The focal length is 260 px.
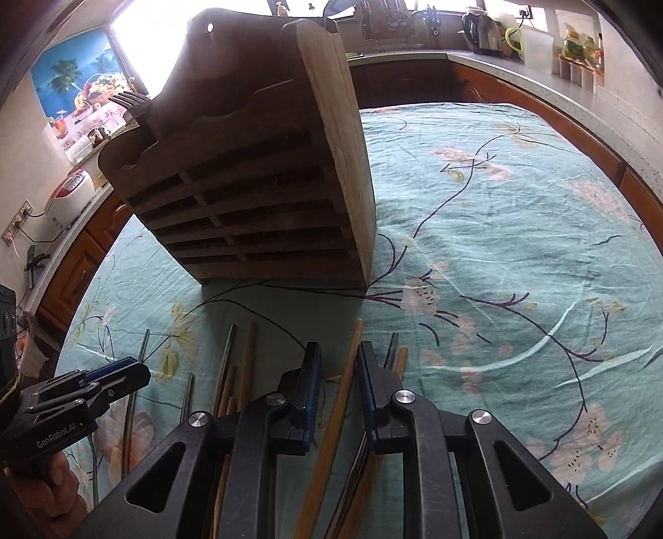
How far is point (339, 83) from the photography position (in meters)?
0.08

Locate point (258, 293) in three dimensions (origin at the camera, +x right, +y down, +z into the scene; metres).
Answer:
(-0.049, 0.006, 0.157)

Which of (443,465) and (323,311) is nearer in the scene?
(443,465)

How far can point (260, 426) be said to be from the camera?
0.197 ft

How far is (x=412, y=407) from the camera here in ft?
0.22

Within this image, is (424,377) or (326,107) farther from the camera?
(424,377)

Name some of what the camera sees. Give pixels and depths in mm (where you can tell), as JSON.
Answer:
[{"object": "fork", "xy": [129, 100]}, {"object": "light wooden chopstick", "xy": [354, 336], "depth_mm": 124}, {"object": "slatted wooden utensil holder", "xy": [257, 207], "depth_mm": 106}]

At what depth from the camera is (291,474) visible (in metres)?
0.09

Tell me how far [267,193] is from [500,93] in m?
0.67

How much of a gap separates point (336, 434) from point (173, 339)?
0.13 metres

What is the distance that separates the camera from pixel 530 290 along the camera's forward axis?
0.11m

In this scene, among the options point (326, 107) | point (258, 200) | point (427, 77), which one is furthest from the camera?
point (427, 77)

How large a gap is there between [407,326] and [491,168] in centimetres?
16.8

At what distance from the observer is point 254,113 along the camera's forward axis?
0.220 feet

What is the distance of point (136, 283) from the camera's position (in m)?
0.21

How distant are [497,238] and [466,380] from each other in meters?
0.09

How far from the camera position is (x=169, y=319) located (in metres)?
0.17

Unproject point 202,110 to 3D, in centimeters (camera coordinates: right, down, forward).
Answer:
(-4.9, -6.4, 6.9)
